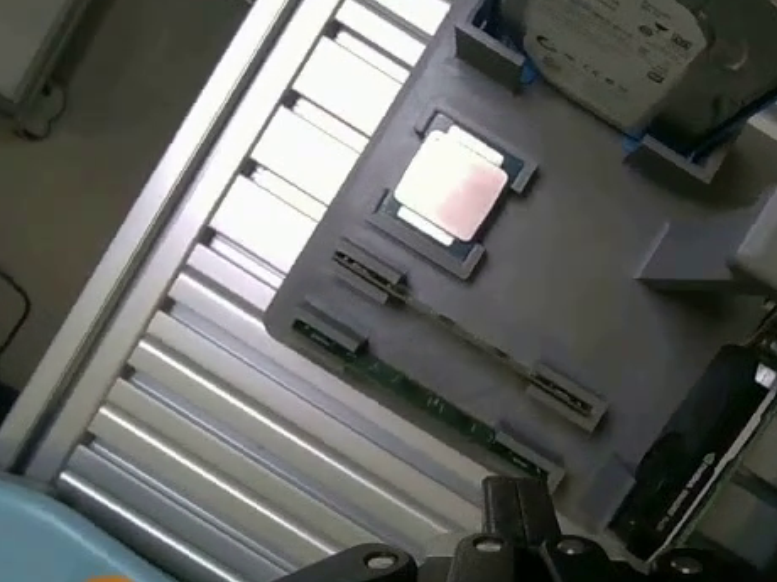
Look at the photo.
Prompt: How far should the jaws open to grab the processor chip at column 450, row 186?
Response: 1.7 inches

Prompt: Please tell me the depth of the processor chip at column 450, row 186 as seen from the camera.
Response: Estimated at 12.0 inches.

